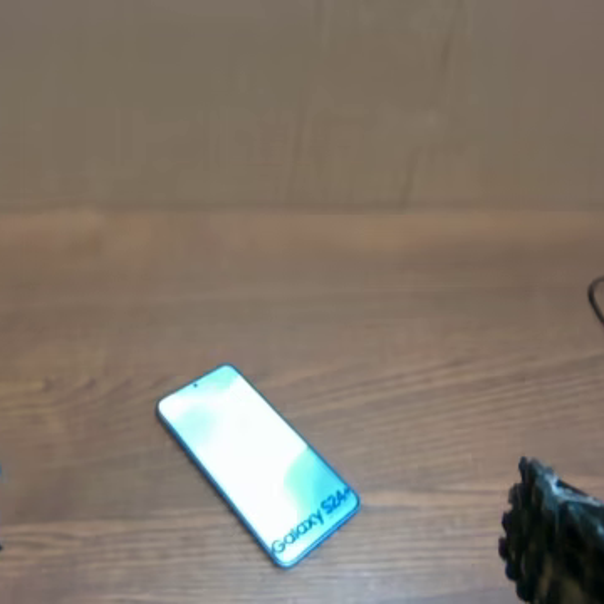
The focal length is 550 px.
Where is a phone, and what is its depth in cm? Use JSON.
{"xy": [287, 495], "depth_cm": 37.6}
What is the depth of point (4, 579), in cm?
33.1
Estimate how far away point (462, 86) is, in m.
0.596
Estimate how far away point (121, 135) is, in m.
0.581
